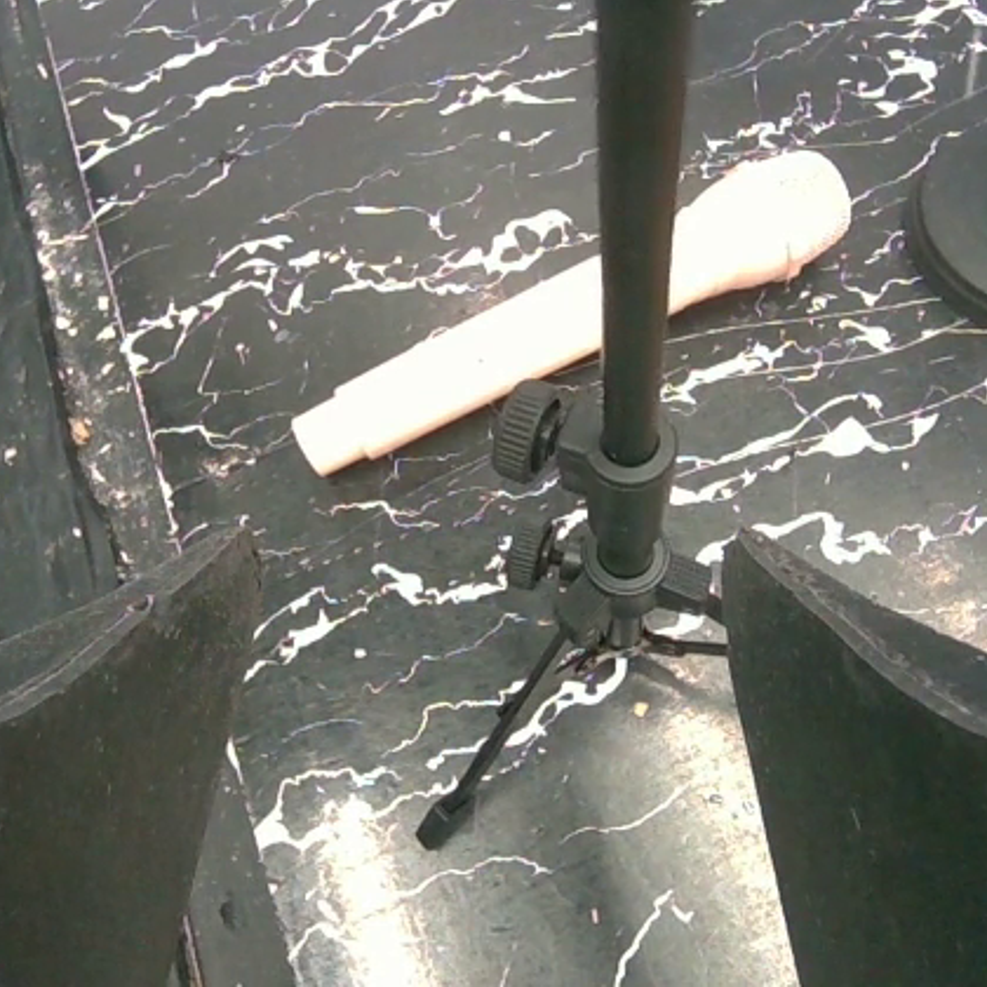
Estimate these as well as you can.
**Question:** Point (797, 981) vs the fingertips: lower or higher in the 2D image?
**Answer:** lower

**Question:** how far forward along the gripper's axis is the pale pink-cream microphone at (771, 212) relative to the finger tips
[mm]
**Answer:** 210 mm

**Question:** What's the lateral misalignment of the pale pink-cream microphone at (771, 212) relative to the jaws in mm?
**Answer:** 107 mm to the right

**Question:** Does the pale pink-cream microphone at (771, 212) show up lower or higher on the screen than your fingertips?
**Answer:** higher

